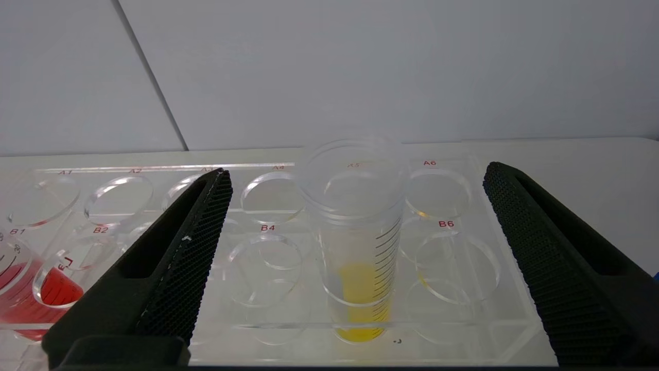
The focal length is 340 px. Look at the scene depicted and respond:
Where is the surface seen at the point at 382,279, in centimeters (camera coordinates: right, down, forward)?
(1.7, 3.0, 11.2)

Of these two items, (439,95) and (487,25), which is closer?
(487,25)

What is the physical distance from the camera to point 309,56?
0.228 meters

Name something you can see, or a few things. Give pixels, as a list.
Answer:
- clear yellow-pigment test tube [360, 247]

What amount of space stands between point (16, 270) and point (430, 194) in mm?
227

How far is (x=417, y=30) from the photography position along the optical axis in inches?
8.46

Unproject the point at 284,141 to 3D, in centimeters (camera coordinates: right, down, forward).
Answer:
(-4.0, -4.0, 28.2)

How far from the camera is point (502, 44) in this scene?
0.220 m

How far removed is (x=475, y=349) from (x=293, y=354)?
92 mm

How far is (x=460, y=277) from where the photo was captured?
0.193 m

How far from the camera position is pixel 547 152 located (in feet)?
0.877

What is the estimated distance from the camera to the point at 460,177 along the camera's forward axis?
0.828 ft

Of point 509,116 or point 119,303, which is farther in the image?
point 509,116

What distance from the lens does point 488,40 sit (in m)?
0.219

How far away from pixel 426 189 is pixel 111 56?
9.43 inches

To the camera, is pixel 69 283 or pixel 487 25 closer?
pixel 69 283

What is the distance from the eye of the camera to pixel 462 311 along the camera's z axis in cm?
17.9

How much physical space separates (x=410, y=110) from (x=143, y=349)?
23.9 cm
